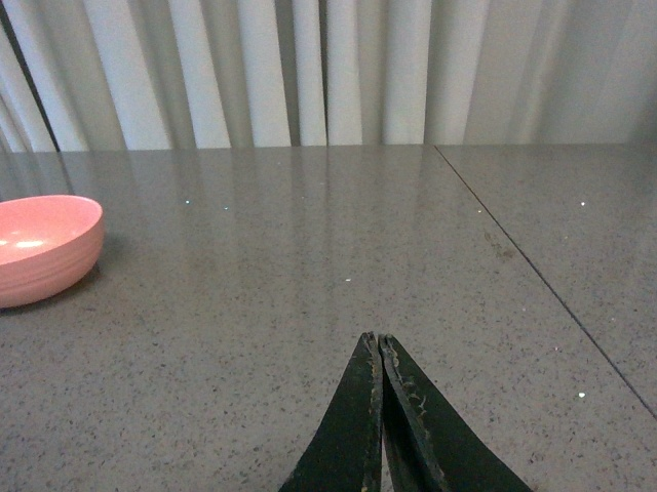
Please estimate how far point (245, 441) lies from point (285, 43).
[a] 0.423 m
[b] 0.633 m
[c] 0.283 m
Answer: b
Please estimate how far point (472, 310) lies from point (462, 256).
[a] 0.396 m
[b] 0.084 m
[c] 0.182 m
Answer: b
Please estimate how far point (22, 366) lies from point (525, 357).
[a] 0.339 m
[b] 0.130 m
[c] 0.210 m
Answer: a
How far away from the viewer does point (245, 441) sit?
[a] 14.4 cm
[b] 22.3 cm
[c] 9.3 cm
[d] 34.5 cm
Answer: b
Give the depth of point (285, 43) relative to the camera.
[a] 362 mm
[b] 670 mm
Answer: b
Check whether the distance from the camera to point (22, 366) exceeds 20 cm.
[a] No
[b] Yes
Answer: b
